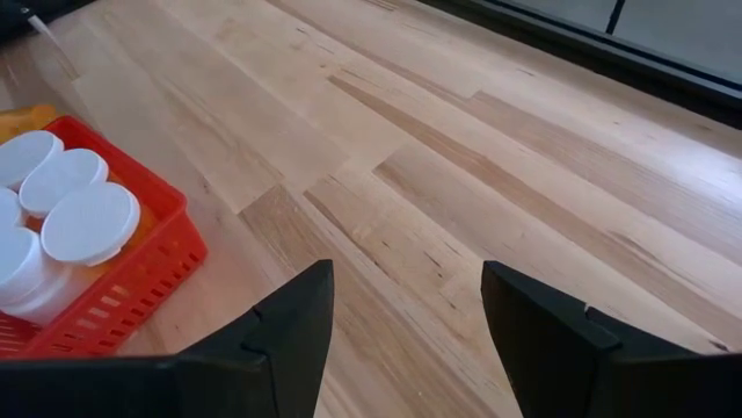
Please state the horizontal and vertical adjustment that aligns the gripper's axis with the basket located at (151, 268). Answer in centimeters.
13.6 centimeters left; 4.7 centimeters down.
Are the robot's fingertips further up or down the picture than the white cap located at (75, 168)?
Down.
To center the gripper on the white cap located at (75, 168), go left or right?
Left.
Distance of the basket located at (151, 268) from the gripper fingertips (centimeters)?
16.7 centimeters.
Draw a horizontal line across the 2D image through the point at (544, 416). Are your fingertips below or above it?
Above.
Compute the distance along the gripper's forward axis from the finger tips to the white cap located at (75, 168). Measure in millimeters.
113 millimeters.
